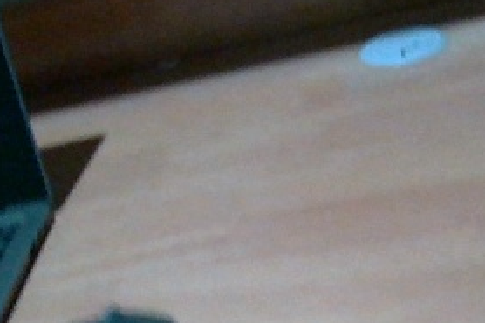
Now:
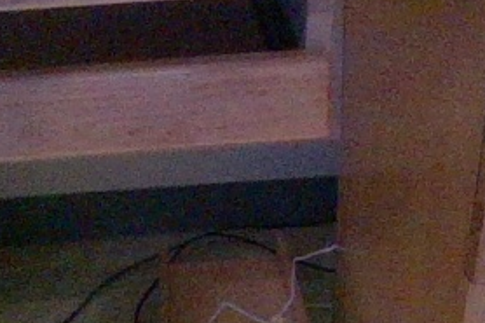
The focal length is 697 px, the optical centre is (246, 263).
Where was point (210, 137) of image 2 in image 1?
out of view
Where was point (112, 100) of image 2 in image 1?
out of view
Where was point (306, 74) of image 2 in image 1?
out of view
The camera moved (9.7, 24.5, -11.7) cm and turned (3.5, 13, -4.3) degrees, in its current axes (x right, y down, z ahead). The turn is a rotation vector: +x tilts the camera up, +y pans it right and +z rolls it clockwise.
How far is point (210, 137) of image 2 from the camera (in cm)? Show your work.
Match in image 1: out of view, so can't triangulate
Depth by eye ≈ 36.8 cm
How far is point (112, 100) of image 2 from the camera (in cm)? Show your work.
Match in image 1: out of view, so can't triangulate
Depth by eye ≈ 35.3 cm
